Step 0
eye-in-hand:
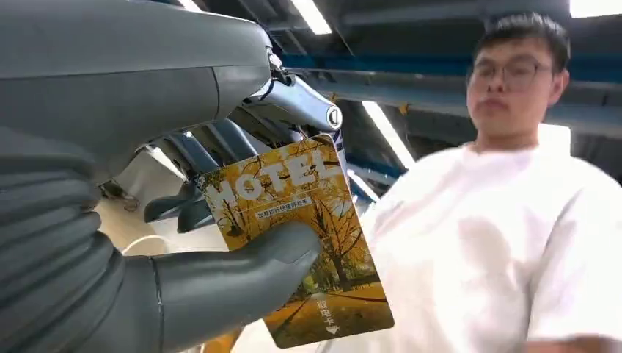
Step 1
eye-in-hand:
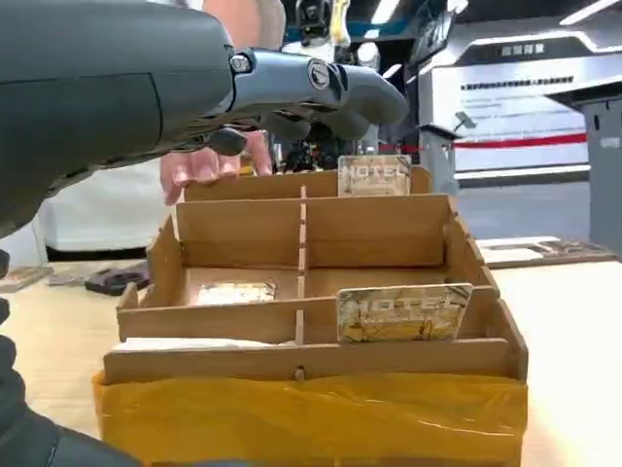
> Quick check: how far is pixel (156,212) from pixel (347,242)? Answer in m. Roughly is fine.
0.4 metres.
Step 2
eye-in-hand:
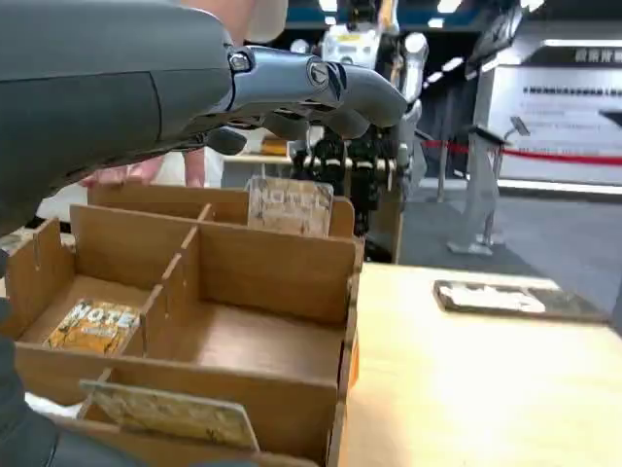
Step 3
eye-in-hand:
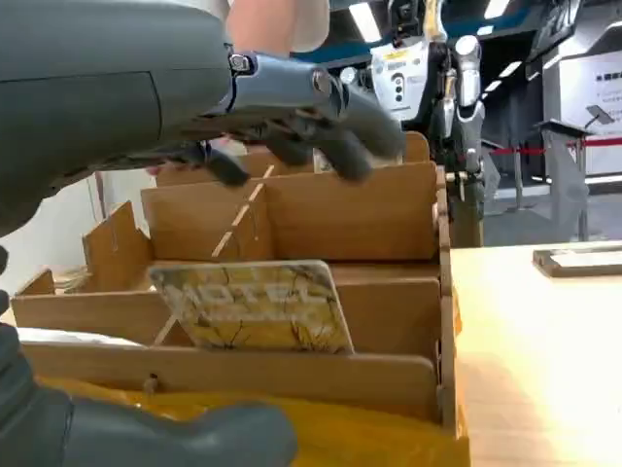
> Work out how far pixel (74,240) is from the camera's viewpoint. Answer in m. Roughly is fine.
0.6 metres.
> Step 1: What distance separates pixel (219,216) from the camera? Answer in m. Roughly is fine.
0.3 metres.
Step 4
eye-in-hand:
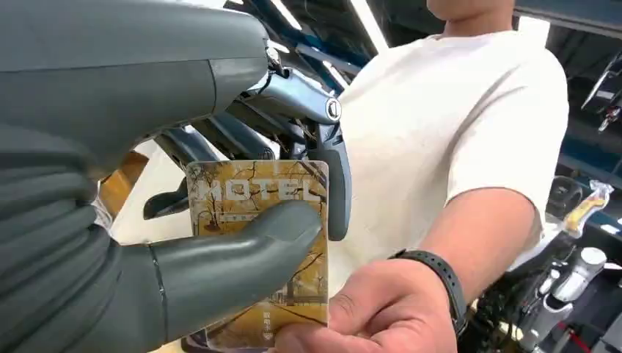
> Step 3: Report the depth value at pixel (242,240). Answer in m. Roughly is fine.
0.2 metres.
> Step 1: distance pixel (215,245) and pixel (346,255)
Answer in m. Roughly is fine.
0.1 metres.
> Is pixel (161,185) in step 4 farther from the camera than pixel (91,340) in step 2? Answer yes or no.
Yes.
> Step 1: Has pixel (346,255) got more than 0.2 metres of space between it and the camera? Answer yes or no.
Yes.
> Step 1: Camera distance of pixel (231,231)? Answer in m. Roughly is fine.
0.3 metres.
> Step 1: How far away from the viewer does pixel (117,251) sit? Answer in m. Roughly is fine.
0.7 metres.
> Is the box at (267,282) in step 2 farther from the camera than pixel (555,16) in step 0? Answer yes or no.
No.
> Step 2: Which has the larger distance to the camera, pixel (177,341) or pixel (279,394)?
Pixel (177,341).
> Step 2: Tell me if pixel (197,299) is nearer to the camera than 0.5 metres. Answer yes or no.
Yes.
